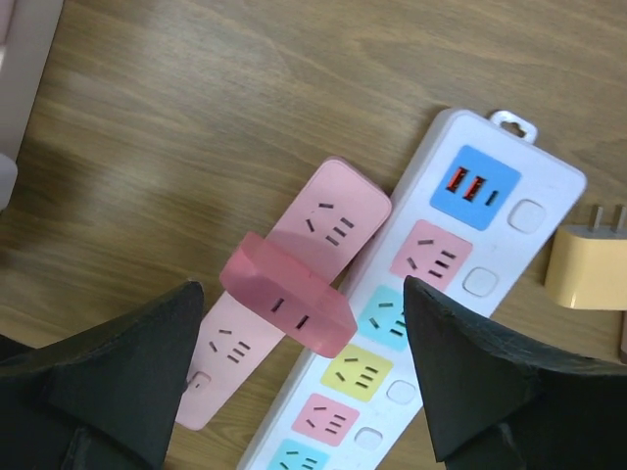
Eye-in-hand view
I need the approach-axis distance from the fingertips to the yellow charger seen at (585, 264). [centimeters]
3.8 cm ahead.
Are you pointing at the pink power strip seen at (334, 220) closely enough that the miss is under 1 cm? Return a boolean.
False
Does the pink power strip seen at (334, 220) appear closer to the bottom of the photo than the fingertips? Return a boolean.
False.
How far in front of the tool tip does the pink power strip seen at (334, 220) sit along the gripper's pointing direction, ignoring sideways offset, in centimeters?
Roughly 5.5 cm.
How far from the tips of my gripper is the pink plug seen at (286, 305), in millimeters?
About 14 mm straight-line.
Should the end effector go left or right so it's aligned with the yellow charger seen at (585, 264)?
Right!
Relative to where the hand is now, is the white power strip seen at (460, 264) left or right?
The white power strip seen at (460, 264)? right.
